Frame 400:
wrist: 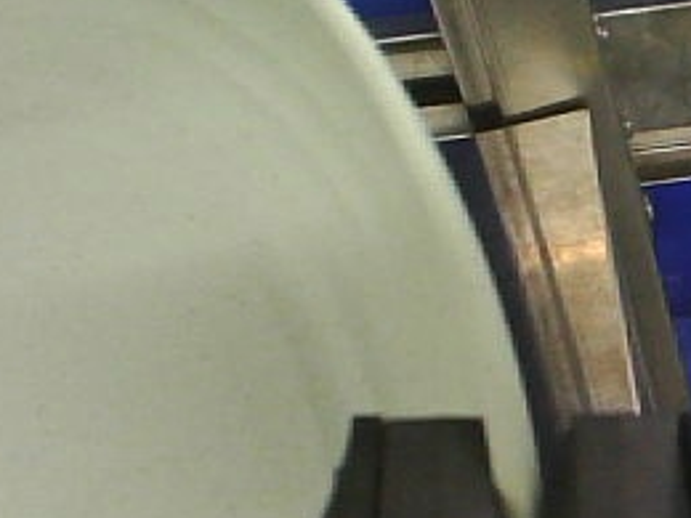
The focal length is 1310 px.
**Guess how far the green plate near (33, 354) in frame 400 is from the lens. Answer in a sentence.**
The distance between the camera and the green plate near (33, 354) in frame 400 comes out to 17.1 cm.

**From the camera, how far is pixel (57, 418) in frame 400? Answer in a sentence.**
In camera coordinates, pixel (57, 418) in frame 400 has a depth of 17.0 cm.

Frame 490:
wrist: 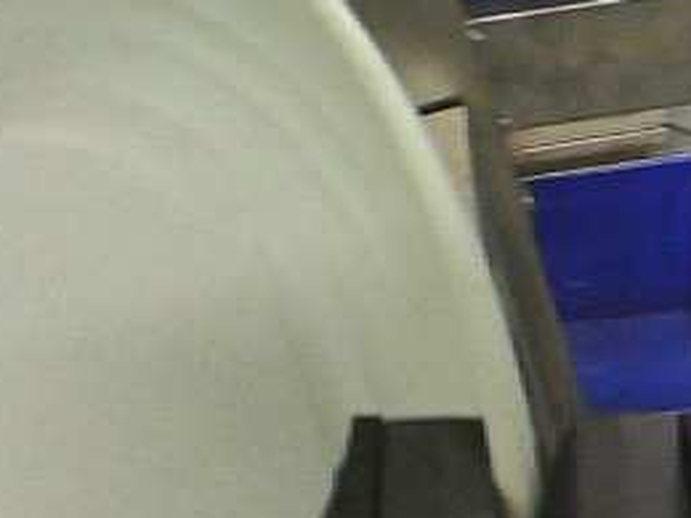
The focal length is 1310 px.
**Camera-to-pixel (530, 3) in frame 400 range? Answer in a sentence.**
The image puts pixel (530, 3) in frame 400 at a depth of 52.0 cm.

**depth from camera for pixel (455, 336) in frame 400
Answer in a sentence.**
In camera coordinates, pixel (455, 336) in frame 400 has a depth of 12.6 cm.

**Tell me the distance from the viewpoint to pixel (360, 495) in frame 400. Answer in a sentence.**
The distance between the lens and pixel (360, 495) in frame 400 is 10.4 cm.

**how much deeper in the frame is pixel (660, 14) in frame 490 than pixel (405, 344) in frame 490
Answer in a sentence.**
The additional distance from the camera to pixel (660, 14) in frame 490, beyond pixel (405, 344) in frame 490, is 47.4 cm.

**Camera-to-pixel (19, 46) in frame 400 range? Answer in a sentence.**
From the lens, pixel (19, 46) in frame 400 is about 16.6 cm away.

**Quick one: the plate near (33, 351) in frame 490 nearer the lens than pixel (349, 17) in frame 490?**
Nope

